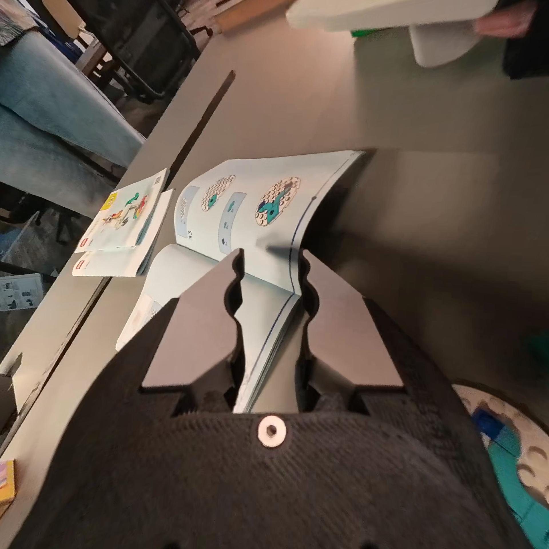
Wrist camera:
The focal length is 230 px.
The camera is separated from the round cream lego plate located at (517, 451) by 89 mm.
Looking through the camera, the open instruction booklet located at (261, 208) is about 180 mm away.
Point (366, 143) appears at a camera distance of 184 mm.
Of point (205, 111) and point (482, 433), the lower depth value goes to point (482, 433).
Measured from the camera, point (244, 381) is 155 mm away.
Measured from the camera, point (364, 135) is 188 mm away.
